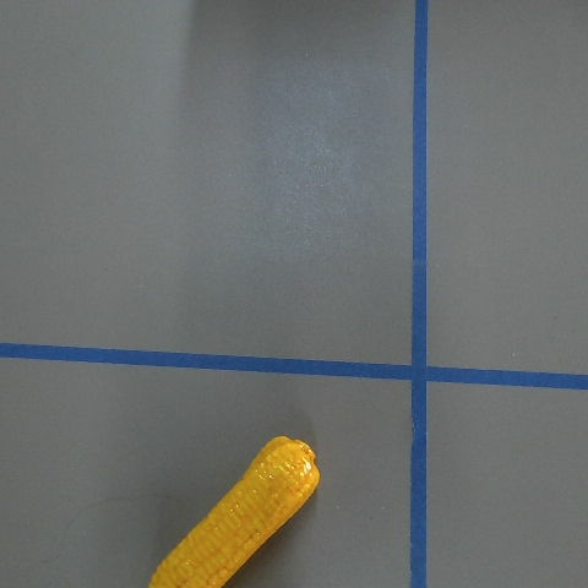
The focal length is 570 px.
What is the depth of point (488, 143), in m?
0.423
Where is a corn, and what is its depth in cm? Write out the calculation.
Location: (278, 483)
Endpoints: (216, 505), (261, 545)
Size in pixels = √((261 − 216)² + (545 − 505)²) = 60 px
True size ≈ 3.5 cm
Distance from the camera = focal length × true size / size in pixels = 570 × 3.5 / 60 = 33.2 cm
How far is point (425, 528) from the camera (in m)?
0.362
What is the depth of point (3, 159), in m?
0.434
